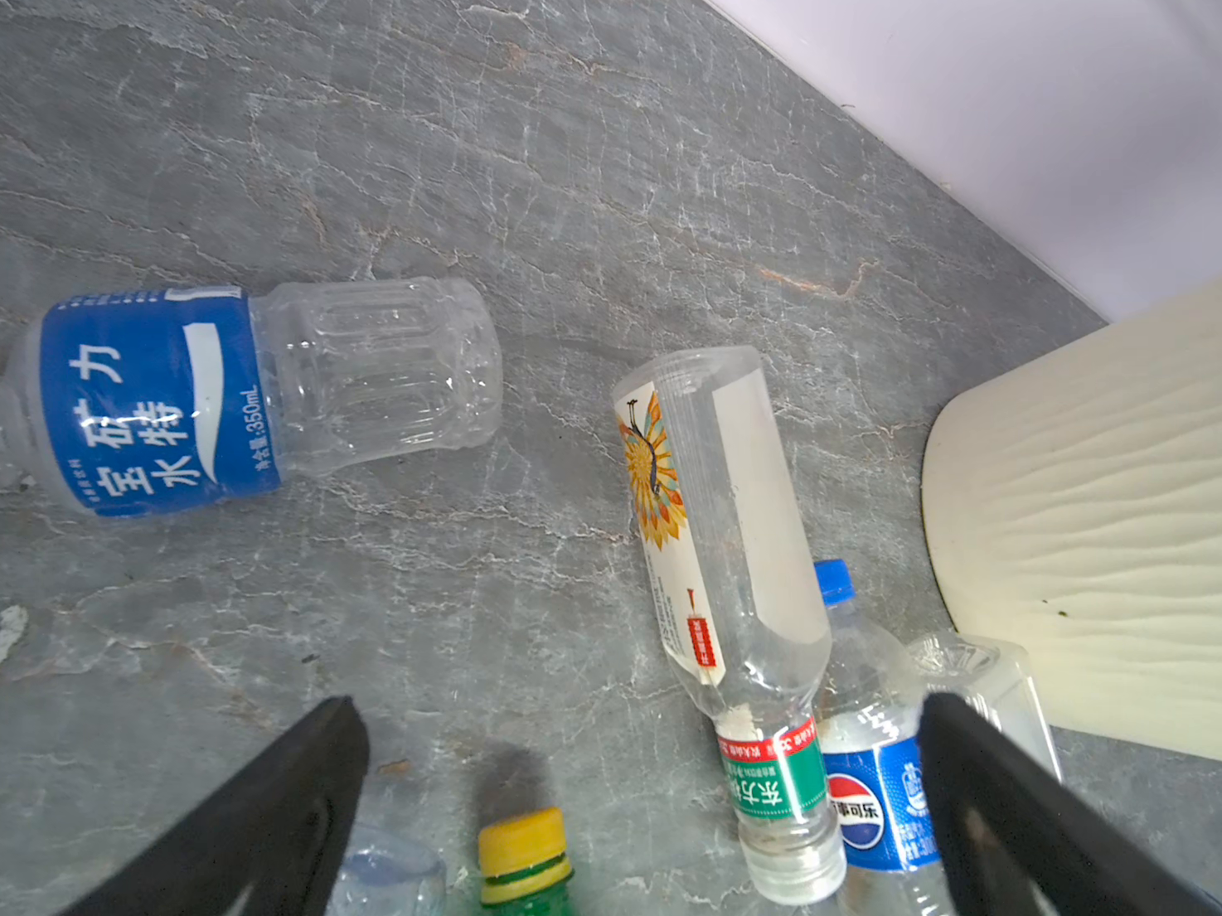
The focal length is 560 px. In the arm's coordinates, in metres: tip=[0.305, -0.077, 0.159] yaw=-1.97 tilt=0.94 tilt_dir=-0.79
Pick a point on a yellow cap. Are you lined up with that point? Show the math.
Yellow cap: at (521, 844)
Spot straight below the gripper: (447, 690)
Error right in the image ≈ 0.024 m
Error up in the image ≈ -0.044 m
Image right, in the arm's axes = (cos(yaw), sin(yaw)) = (cos(-1.97), sin(-1.97)) = (-0.389, -0.921)
Image up, in the arm's axes = (-sin(yaw), cos(yaw)) = (0.921, -0.389)
Move = error right × image right + error up × image up = 0.024 × (-0.389, -0.921) + (-0.044) × (0.921, -0.389) = (-0.050, -0.005) m
Target = tip + move = (0.305, -0.077) + (-0.050, -0.005) = (0.255, -0.082) m
Length of the move = √((-0.050)² + (-0.005)²) = 0.050 m
Lined up (within 0.02 m)? 0.050 ≥ 0.02, so no
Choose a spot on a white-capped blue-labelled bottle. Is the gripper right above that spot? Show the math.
White-capped blue-labelled bottle: at (162, 398)
Spot straight below the gripper: (447, 690)
Error right in the image ≈ -0.095 m
Error up in the image ≈ 0.074 m
Image right, in the arm's axes = (cos(yaw), sin(yaw)) = (cos(-1.97), sin(-1.97)) = (-0.389, -0.921)
Image up, in the arm's axes = (-sin(yaw), cos(yaw)) = (0.921, -0.389)
Move = error right × image right + error up × image up = -0.095 × (-0.389, -0.921) + 0.074 × (0.921, -0.389) = (0.105, 0.059) m
Target = tip + move = (0.305, -0.077) + (0.105, 0.059) = (0.410, -0.018) m
Length of the move = √(0.105² + 0.059²) = 0.120 m
Lined up (within 0.02 m)? 0.120 ≥ 0.02, so no
